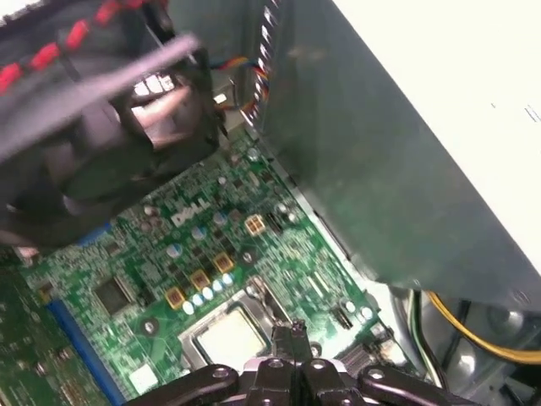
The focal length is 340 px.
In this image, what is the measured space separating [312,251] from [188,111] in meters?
0.126

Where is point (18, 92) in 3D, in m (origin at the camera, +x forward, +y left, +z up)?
(0.080, 0.062, 0.028)

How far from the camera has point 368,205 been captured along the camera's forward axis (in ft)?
0.524

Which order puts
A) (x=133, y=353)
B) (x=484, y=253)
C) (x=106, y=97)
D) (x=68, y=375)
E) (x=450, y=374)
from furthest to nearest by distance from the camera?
(x=450, y=374)
(x=133, y=353)
(x=68, y=375)
(x=484, y=253)
(x=106, y=97)

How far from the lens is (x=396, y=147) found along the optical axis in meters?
0.113

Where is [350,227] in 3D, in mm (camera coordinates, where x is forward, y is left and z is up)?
(201, -48, -13)

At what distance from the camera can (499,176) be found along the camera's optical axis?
3.68 inches

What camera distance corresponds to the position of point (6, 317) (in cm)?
15.9

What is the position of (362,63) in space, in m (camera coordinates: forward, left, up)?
(0.102, -0.028, 0.044)

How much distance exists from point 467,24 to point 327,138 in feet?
0.224

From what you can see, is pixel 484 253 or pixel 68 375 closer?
pixel 484 253

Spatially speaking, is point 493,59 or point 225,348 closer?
point 493,59

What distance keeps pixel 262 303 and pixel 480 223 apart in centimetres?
14.7

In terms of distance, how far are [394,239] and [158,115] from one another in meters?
0.118

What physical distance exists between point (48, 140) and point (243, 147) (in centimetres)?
14.5

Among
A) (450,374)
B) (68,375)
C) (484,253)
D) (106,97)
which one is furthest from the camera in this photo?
(450,374)

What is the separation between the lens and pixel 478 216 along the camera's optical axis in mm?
98

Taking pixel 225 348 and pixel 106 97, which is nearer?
pixel 106 97

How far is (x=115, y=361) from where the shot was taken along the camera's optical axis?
0.205m

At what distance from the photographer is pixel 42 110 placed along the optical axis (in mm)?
81

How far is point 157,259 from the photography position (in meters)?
0.217

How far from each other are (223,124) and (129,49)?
111 millimetres

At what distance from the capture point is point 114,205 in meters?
0.167
